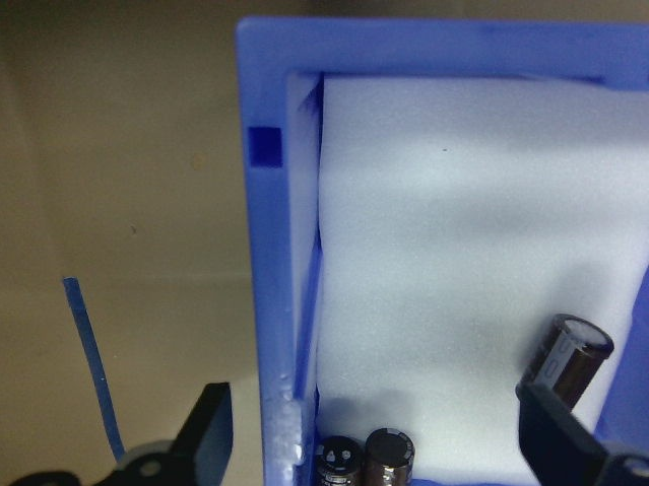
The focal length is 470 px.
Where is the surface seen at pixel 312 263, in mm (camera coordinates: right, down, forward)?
(-6, 10, 230)

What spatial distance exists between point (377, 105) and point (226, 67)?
8.0cm

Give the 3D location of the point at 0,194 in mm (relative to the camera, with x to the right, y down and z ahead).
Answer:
(-188, -28, 273)

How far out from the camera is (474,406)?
11.22 inches

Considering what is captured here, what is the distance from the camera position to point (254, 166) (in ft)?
0.396

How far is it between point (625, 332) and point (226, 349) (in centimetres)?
23.4

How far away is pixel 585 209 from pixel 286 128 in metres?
0.181

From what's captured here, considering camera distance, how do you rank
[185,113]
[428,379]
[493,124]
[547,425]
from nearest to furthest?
[547,425]
[493,124]
[185,113]
[428,379]

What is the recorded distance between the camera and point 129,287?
0.292 meters

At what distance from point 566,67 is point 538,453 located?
0.099 m

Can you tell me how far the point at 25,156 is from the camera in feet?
0.864

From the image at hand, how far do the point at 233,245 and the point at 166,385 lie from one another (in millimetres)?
118

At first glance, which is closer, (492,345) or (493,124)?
(493,124)

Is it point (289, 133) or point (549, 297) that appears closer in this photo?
point (289, 133)

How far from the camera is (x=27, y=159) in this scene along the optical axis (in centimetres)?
26.4

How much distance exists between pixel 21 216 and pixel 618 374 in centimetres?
35.6

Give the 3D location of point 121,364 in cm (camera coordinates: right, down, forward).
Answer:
(-13.6, 8.2, 31.5)

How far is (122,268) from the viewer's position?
0.287 metres

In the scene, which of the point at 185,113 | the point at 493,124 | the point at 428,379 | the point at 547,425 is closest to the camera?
the point at 547,425

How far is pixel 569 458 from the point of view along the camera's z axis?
0.353 feet

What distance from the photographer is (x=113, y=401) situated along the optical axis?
32.8cm

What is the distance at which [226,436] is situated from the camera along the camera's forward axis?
0.460 ft
